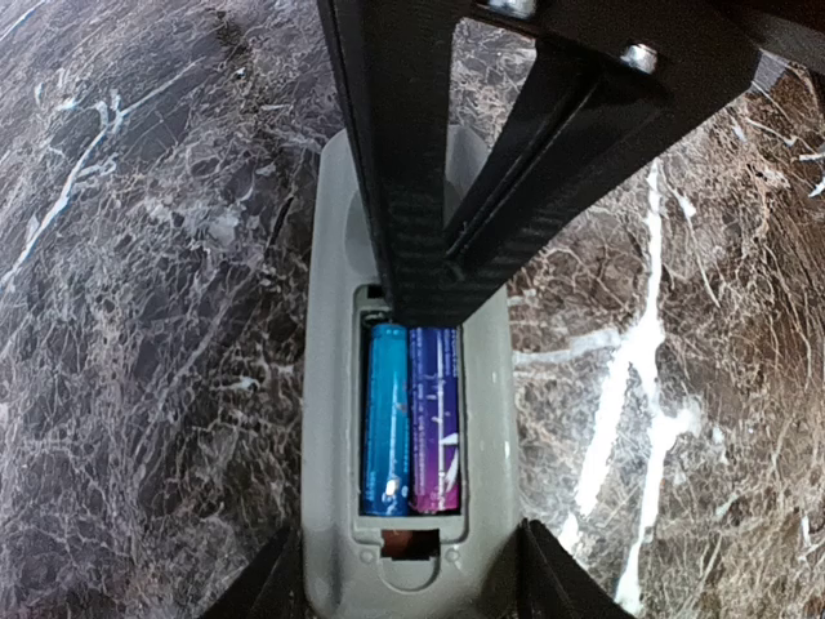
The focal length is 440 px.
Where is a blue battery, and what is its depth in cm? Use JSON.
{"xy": [384, 490], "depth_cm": 8.6}
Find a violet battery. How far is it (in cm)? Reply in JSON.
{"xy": [433, 347], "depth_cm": 9.5}
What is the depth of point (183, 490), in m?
0.10
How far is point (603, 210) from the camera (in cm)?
13.1
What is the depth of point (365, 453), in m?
0.09
